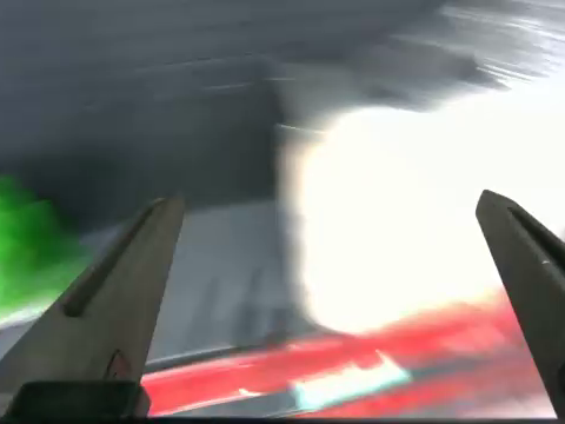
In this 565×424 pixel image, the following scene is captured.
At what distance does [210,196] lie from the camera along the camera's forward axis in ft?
1.314

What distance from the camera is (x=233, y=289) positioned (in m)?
0.340

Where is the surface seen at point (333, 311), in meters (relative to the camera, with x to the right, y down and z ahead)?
(0.043, 0.084, 0.324)

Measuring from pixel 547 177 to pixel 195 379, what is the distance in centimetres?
38.5

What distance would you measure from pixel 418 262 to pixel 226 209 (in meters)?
0.189

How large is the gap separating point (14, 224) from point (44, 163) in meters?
0.141

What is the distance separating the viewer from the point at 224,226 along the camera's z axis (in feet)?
1.240

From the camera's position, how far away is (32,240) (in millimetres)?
318

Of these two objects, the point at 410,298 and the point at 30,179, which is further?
the point at 30,179

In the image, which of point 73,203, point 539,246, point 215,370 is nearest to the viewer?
point 539,246

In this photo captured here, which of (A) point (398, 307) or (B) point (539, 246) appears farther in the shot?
(A) point (398, 307)

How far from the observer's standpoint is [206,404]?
303 mm

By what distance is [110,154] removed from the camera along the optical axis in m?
0.430

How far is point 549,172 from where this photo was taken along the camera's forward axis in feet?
1.258

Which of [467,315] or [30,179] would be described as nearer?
[467,315]

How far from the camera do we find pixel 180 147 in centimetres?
43.1

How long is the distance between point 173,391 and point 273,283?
11.5 centimetres

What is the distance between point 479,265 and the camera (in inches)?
13.19

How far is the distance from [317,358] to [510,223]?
9.49 inches

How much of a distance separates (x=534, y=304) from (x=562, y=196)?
351mm

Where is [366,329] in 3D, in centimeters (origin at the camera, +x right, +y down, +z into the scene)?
(7.0, 9.8, 31.9)

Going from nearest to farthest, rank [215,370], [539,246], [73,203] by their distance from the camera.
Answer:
[539,246]
[215,370]
[73,203]

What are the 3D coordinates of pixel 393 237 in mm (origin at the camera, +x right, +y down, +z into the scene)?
(104, 24, 356)
